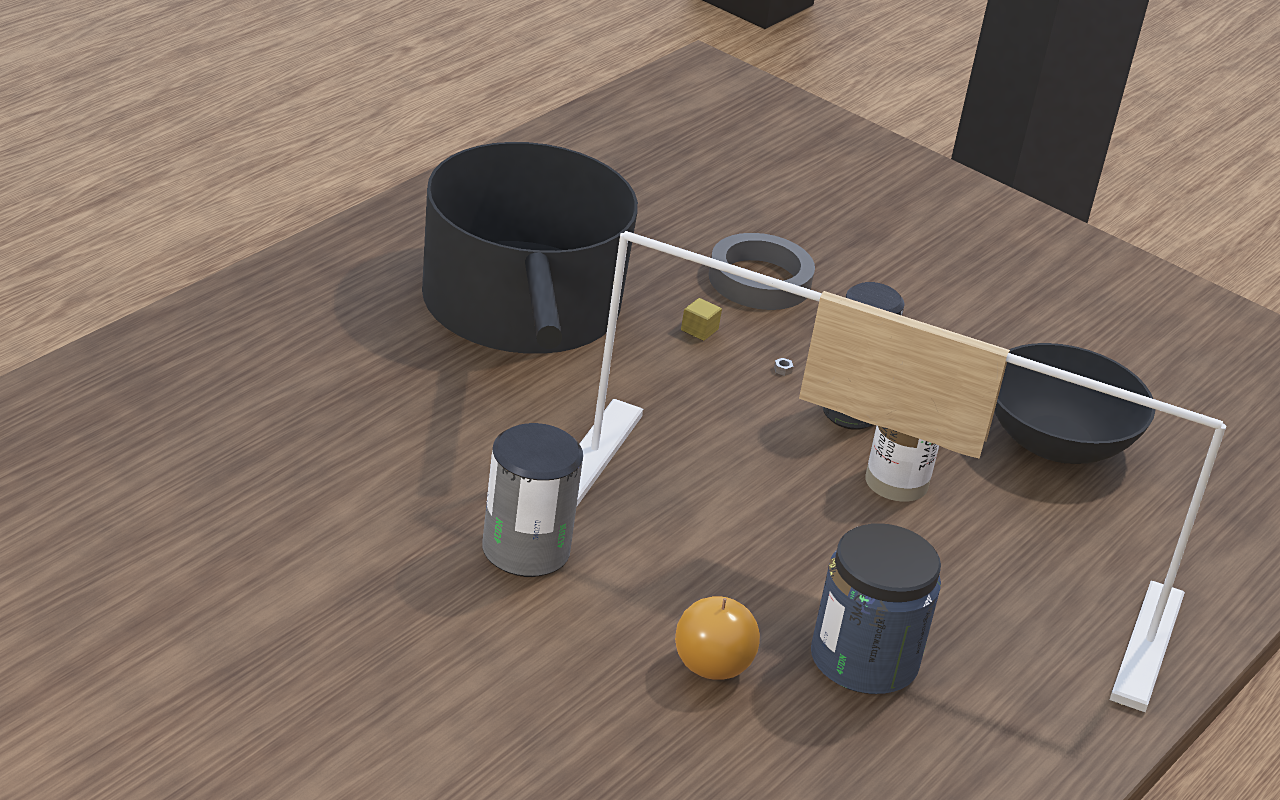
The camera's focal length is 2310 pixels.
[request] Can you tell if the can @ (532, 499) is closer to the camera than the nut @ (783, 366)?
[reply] yep
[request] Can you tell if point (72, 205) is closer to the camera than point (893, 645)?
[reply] nope
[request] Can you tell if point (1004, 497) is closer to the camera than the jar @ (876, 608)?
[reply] nope
